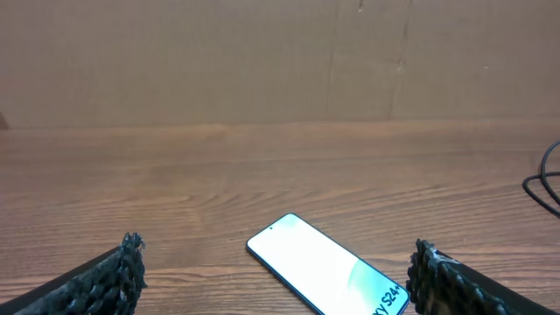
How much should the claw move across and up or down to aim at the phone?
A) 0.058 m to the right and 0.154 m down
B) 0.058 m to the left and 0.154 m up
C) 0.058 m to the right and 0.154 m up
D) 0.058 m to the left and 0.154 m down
A)
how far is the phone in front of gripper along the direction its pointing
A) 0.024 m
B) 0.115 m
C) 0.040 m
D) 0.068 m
B)
